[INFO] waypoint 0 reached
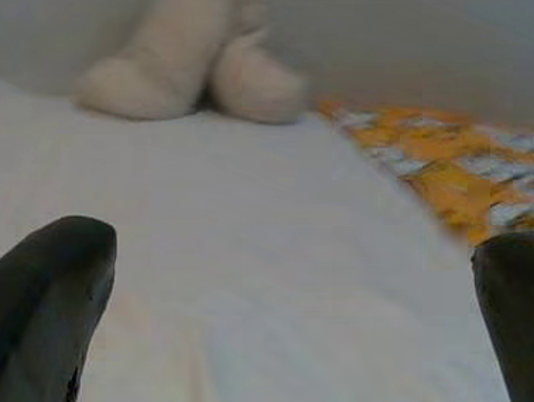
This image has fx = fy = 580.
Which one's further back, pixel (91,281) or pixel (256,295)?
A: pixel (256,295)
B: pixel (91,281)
A
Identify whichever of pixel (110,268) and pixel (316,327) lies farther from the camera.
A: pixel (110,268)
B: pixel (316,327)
B
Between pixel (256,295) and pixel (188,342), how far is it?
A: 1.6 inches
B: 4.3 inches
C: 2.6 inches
B
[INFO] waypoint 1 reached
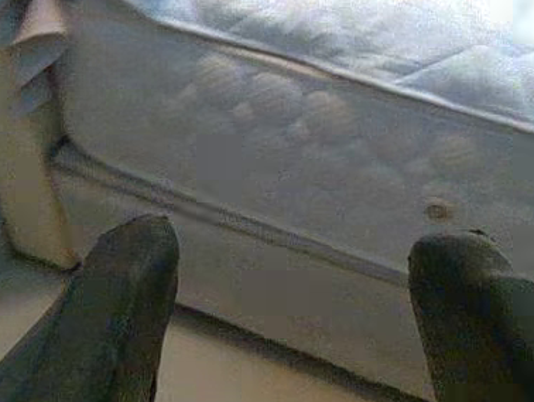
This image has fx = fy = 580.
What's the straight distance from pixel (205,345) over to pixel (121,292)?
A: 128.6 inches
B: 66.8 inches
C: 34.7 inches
C
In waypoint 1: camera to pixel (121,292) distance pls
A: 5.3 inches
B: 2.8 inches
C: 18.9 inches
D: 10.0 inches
B
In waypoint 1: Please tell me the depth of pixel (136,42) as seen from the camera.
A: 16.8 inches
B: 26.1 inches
B
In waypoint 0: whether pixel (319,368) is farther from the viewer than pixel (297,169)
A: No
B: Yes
A
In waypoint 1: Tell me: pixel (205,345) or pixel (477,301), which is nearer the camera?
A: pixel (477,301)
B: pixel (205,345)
A
